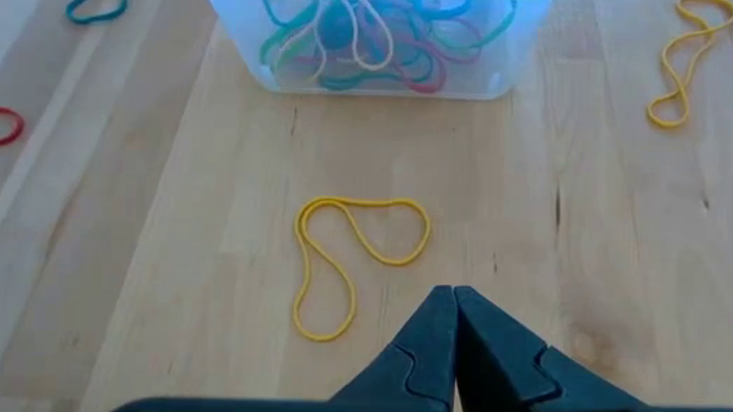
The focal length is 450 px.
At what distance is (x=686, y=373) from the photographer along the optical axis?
20.5 cm

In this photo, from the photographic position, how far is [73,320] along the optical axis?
0.789ft

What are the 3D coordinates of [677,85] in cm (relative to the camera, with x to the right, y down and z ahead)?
(21.0, -8.1, 29.3)

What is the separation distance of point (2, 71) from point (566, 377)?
407 mm

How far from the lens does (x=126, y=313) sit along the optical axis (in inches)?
9.48

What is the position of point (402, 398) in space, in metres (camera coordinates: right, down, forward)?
(0.005, 0.025, 0.057)

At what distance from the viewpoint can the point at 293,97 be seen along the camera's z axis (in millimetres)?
307

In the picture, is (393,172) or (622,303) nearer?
(622,303)

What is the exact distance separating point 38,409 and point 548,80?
1.126 ft

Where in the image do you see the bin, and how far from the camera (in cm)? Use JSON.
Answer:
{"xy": [380, 56], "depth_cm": 27.0}

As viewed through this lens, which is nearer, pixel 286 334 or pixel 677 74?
pixel 286 334

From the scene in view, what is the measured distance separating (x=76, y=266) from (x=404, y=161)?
193mm

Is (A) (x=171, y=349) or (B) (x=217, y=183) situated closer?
(A) (x=171, y=349)

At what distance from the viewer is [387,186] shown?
0.269 metres

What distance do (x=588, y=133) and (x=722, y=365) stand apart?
148 mm

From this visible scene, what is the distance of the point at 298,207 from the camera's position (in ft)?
0.872

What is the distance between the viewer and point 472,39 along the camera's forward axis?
0.820ft

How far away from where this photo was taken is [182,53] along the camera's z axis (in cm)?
33.2
